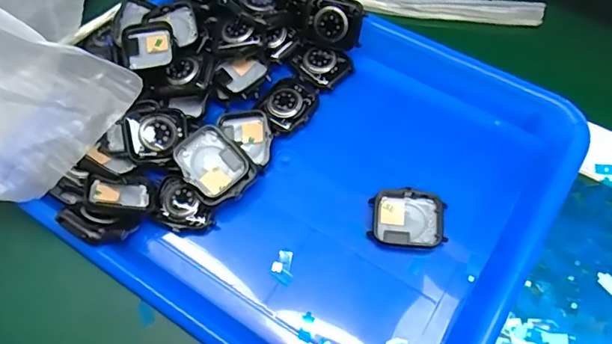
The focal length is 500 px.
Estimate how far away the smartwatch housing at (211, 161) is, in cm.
32.5
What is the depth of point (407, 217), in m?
0.311
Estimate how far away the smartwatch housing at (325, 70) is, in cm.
37.1
